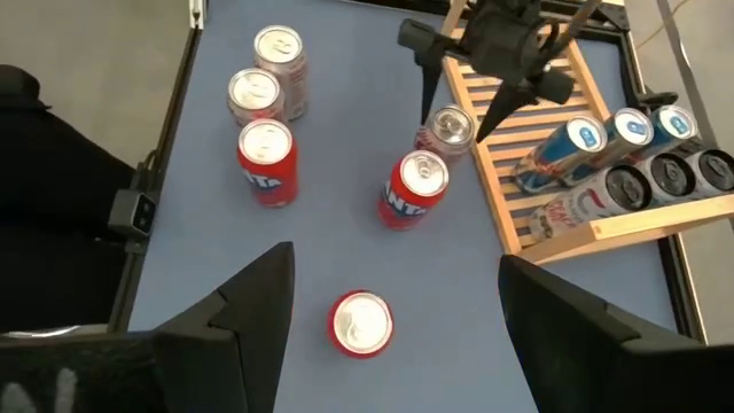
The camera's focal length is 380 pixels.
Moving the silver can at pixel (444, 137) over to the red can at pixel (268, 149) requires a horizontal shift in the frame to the left.
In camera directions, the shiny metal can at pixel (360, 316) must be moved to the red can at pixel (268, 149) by 9.6cm left, 15.9cm up and 4.2cm forward.
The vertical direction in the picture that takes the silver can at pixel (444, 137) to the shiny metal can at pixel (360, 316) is down.
